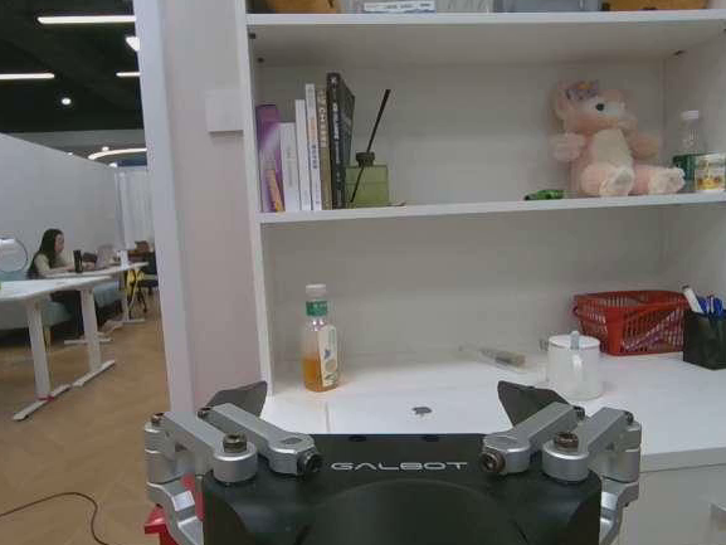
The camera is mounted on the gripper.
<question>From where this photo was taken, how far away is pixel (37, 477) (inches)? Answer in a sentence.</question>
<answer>The range from the camera to pixel (37, 477) is 86.8 inches.</answer>
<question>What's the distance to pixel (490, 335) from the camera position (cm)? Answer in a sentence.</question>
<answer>Seen from the camera, pixel (490, 335) lies at a depth of 123.1 centimeters.</answer>
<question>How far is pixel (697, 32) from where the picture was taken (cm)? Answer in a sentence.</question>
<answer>From the lens, pixel (697, 32) is about 102.9 centimeters away.</answer>
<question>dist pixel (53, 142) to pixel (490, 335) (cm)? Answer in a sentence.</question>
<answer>The segment joining pixel (53, 142) and pixel (490, 335) has a length of 570.2 centimeters.</answer>
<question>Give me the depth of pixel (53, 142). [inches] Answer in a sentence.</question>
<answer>Seen from the camera, pixel (53, 142) lies at a depth of 209.0 inches.</answer>
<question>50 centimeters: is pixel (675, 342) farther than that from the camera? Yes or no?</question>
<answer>yes</answer>
